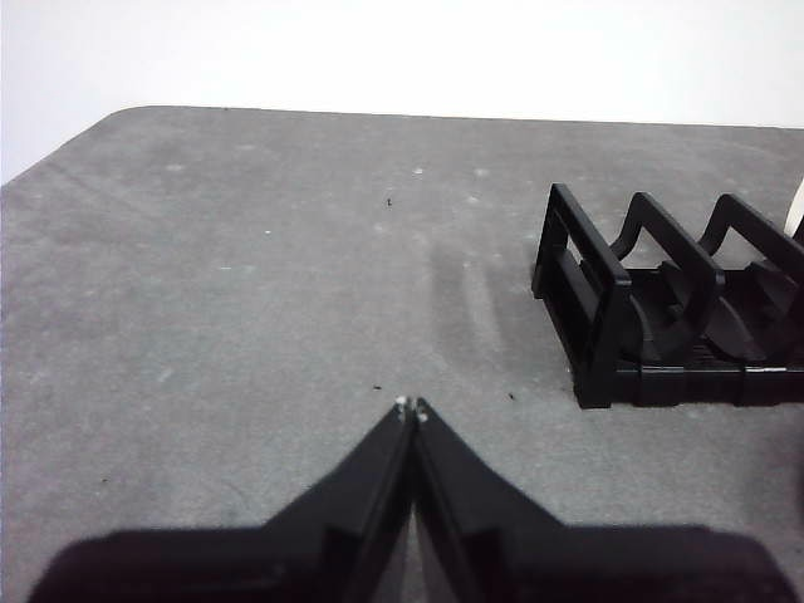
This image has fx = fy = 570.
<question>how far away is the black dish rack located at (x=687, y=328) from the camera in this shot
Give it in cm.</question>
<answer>Approx. 28.6 cm.</answer>
